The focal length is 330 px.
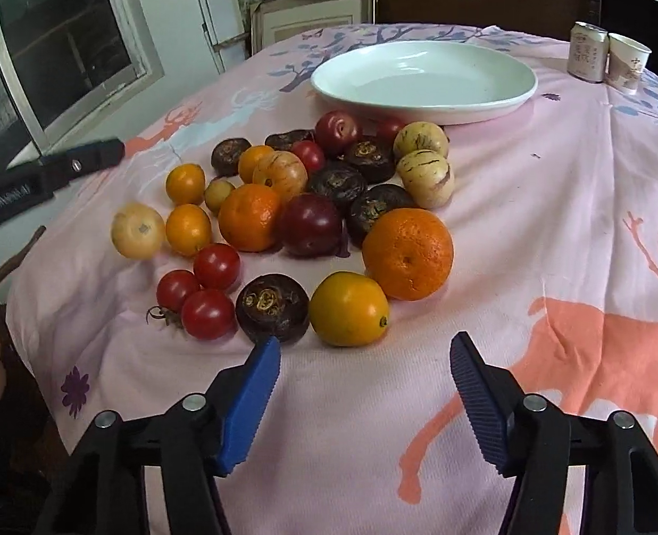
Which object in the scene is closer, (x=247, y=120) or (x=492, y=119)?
(x=492, y=119)

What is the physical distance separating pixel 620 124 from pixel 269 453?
1.446 feet

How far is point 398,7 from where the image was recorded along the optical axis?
3.177 ft

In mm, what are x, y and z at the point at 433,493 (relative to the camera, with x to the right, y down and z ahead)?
(39, 92, 105)

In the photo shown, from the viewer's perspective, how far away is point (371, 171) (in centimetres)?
23.2

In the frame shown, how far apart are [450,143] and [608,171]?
148 mm

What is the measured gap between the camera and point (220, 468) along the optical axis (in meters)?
0.063

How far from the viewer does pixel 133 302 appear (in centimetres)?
21.2

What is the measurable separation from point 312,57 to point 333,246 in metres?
0.473

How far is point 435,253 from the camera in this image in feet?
0.488

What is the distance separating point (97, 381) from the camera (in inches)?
6.15

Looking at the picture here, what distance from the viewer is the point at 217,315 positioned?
0.561 ft

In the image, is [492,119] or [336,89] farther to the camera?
[336,89]

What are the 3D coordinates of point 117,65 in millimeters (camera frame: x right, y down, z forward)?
(-938, -828, 979)

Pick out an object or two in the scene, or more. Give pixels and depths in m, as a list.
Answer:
- white plate [471, 108]: 0.224 m
- pink tablecloth [577, 212]: 0.178 m
- yellow fruit [349, 309]: 0.146 m

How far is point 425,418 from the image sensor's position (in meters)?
0.127

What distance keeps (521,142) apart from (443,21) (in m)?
1.098

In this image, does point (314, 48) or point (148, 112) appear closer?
point (314, 48)
